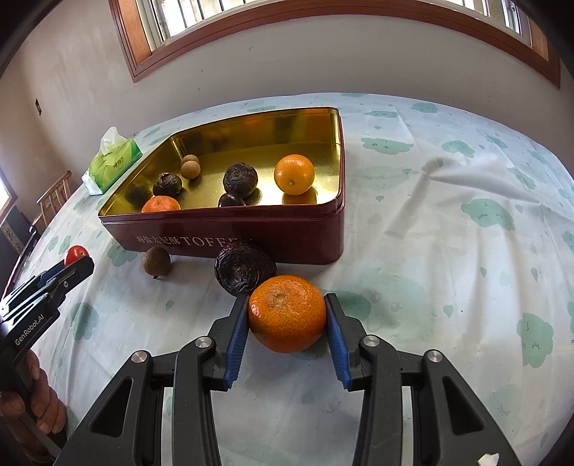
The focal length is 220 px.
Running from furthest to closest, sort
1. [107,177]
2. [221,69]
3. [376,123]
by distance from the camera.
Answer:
1. [221,69]
2. [107,177]
3. [376,123]

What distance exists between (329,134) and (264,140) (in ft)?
0.279

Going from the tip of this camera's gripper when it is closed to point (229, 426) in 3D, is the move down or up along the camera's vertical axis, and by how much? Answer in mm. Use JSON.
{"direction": "down", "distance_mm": 65}

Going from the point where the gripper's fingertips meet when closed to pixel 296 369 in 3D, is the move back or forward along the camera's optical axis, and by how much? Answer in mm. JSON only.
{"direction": "back", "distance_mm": 22}

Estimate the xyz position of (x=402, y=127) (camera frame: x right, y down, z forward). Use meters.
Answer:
(0.175, -0.174, 0.264)

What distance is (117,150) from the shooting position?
0.336 metres

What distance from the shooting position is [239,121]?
247 millimetres

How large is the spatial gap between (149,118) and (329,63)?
790 millimetres

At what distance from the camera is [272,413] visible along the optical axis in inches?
3.64

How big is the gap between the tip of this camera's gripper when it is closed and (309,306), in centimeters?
3.3

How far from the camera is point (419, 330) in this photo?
0.105 meters

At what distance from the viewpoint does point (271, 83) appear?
524 mm

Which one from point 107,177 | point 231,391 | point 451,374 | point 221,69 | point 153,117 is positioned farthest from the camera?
point 153,117

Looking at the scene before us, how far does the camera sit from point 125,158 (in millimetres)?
354

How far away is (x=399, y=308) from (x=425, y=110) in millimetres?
408

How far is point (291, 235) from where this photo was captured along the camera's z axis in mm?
128

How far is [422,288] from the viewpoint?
121 mm

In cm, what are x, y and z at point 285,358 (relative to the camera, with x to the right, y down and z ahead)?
(0.0, 6.4, 11.2)

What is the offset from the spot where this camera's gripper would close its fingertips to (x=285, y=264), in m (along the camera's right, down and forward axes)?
(-0.001, -0.023, 0.023)

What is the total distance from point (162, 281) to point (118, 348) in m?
0.073

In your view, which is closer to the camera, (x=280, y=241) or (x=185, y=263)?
(x=280, y=241)

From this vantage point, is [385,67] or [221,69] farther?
[221,69]

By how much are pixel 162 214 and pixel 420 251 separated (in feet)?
0.604

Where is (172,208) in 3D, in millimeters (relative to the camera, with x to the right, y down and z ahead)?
(-104, -33, 184)

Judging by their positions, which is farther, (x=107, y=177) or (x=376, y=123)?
(x=107, y=177)

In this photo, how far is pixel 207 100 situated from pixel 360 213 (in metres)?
0.733

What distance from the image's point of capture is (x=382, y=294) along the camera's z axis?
125mm
